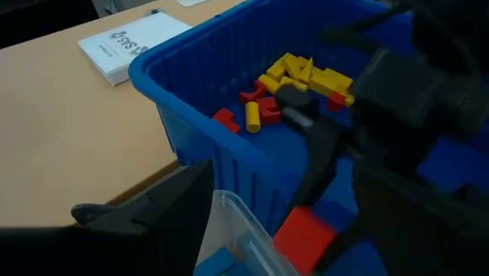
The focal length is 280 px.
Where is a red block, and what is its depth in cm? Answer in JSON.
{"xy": [304, 235], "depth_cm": 19.0}
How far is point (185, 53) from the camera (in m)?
0.42
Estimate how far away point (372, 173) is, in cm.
9.2
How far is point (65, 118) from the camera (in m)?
0.63
